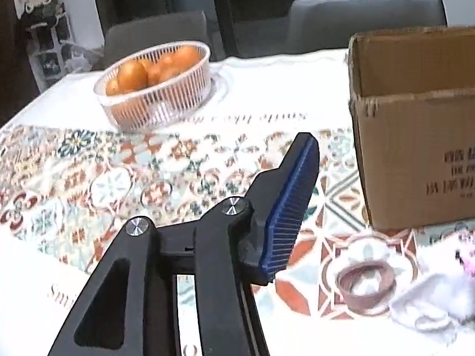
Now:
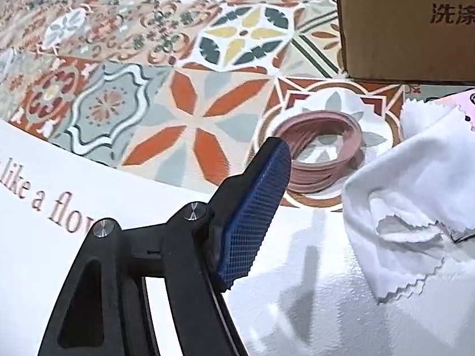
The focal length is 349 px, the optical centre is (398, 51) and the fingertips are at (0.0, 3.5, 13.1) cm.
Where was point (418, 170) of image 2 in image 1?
[432, 288]
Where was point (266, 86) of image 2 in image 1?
[316, 243]
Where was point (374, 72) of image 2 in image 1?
[391, 225]
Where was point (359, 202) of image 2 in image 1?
[400, 310]
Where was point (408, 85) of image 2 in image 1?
[416, 229]
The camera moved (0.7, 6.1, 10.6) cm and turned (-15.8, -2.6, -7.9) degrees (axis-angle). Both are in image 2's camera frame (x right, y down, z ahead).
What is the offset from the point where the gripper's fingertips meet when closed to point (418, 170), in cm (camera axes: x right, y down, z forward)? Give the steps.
Same point in image 1: (432, 288)
Lens distortion: too large to triangulate
Depth by eye ≈ 13.9 cm
Right of the camera ≈ 0.8 cm
Down from the camera ≈ 5.0 cm
From the fingertips = (right, down, depth) - fingertips = (0.8, 5.0, 13.9) - (0.0, 3.5, 13.1) = (0.8, 1.5, 0.8) cm
If I closed now, would that point be between the fingertips? maybe
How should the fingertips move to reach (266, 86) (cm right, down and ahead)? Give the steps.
Same point in image 1: (316, 243)
Lens distortion: too large to triangulate
Depth by eye ≈ 22.2 cm
Right of the camera ≈ -8.9 cm
Down from the camera ≈ 2.4 cm
From the fingertips = (right, down, depth) - fingertips = (-8.9, 2.4, 22.2) - (0.0, 3.5, 13.1) = (-8.9, -1.1, 9.1) cm
If I closed now, would that point be between the fingertips? no
